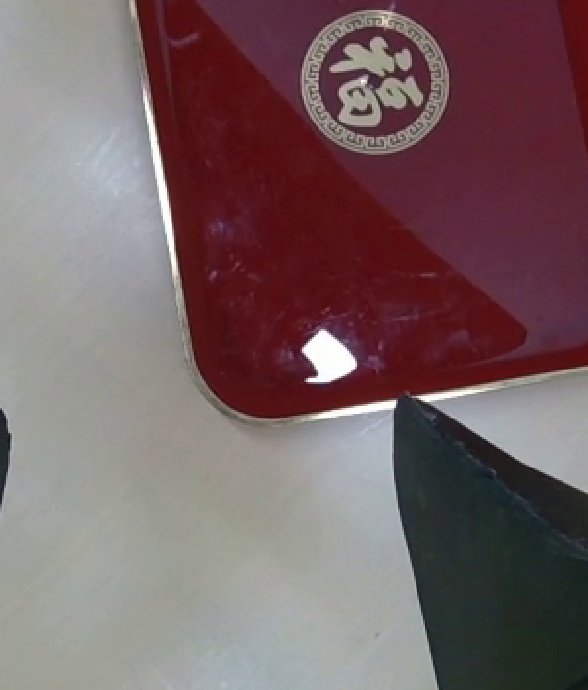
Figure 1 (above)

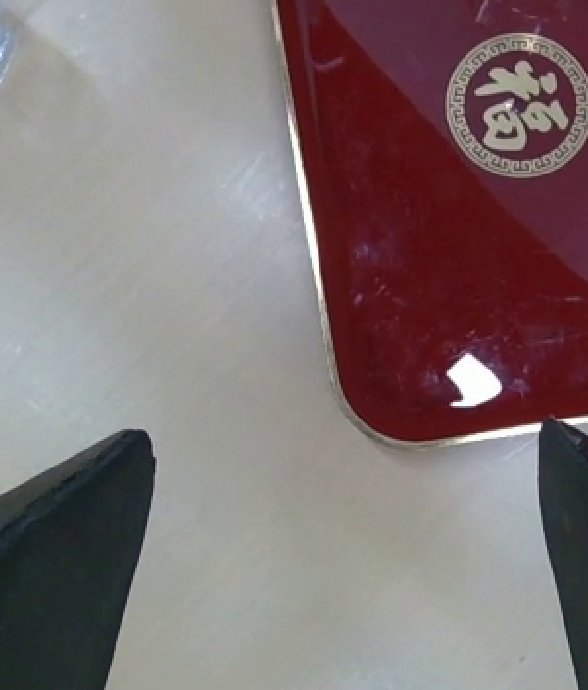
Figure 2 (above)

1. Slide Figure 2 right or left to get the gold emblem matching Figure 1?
left
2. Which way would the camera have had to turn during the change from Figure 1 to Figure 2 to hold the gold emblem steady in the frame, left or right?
right
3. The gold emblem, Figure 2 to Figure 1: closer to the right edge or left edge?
left edge
